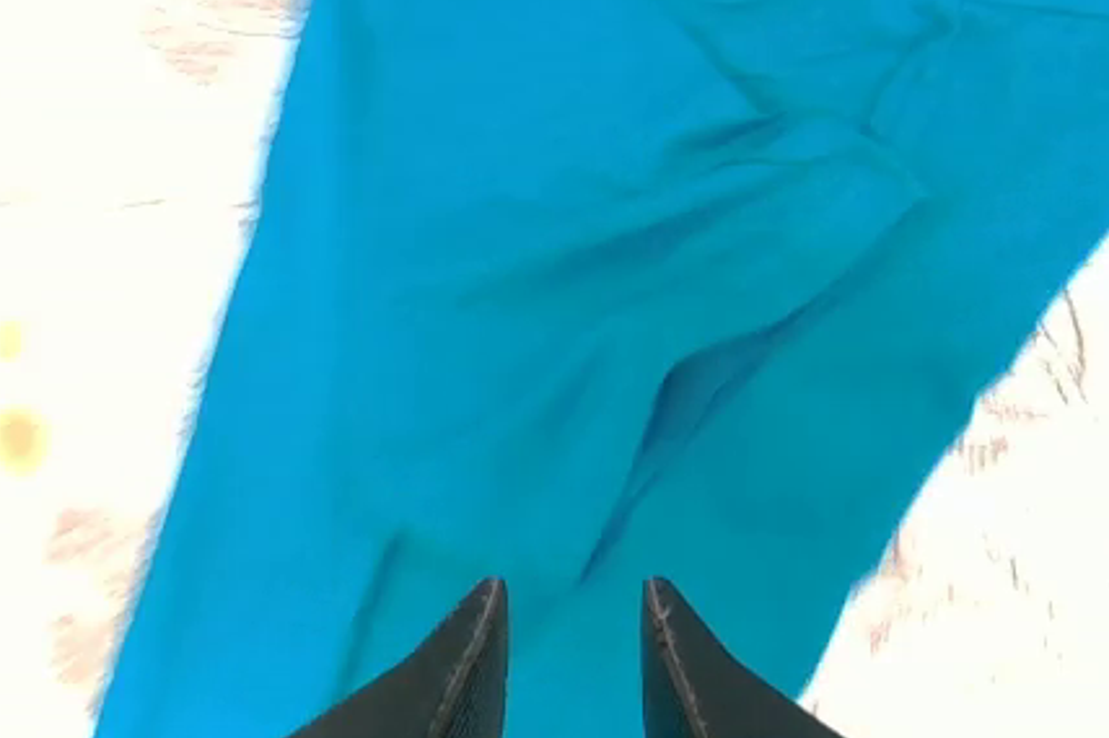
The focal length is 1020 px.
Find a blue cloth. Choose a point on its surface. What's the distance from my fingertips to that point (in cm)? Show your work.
Where the fingertips would meet: at (571, 598), depth ~ 14.9 cm
Blue cloth: at (698, 156), depth ~ 29.7 cm
Forward = object depth - fingertip depth = 29.7 - 14.9 = 14.8 cm
Right of the fingertips ~ 3.6 cm
Down from the fingertips ~ -11.0 cm
Distance = sqrt(forward**2 + right**2 + down**2) = sqrt(14.8**2 + 3.6**2 + (-11.0)**2) = 18.8 cm
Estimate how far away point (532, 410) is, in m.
0.316
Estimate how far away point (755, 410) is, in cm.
30.1
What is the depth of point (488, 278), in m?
0.313
